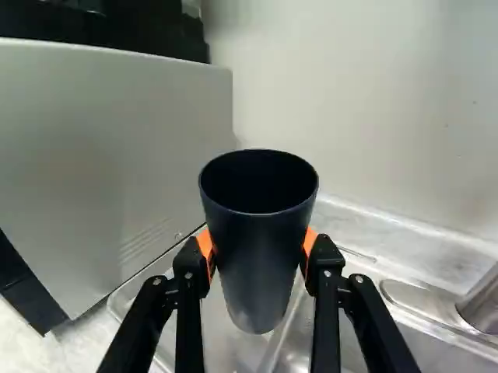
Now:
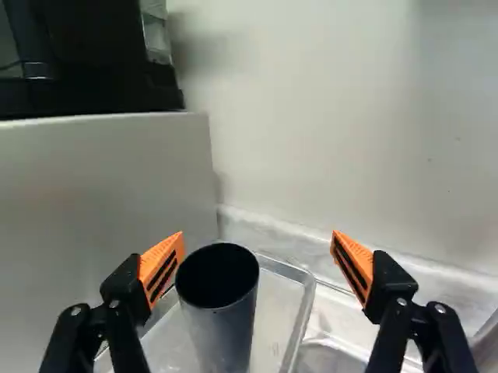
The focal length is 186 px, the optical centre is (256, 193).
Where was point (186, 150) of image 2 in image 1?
[211, 104]
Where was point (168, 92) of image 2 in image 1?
[197, 45]
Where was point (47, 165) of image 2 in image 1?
[100, 92]
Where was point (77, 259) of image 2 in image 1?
[119, 186]
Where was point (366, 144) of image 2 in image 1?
[386, 108]
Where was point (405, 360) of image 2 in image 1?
[401, 307]
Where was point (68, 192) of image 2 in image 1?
[114, 121]
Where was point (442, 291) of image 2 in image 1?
[442, 253]
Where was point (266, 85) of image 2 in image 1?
[291, 45]
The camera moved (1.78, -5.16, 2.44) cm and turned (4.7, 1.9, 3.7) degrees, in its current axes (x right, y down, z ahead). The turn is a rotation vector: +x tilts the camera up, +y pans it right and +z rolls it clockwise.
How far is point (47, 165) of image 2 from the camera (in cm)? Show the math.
Same point in image 1: (100, 92)
Lens distortion: too large to triangulate
Estimated depth ~ 16.4 cm
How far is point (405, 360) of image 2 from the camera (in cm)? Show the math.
Same point in image 1: (401, 307)
Lens distortion: too large to triangulate
Estimated depth ~ 25.9 cm
